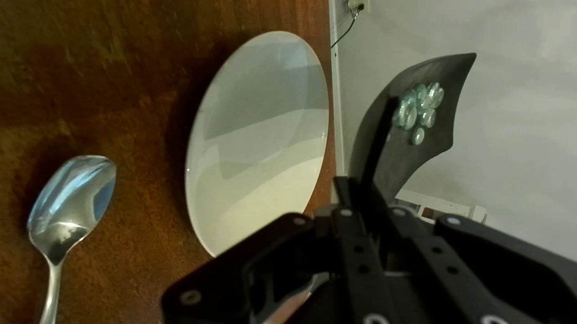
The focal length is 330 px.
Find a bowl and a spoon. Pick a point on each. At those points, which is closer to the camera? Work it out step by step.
Bowl: at (261, 135), depth ~ 33.2 cm
Spoon: at (72, 203), depth ~ 18.1 cm
Depths: 18.1 < 33.2
Answer: spoon
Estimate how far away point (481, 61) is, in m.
1.555
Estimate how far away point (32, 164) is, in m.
0.173
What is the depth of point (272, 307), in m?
0.109
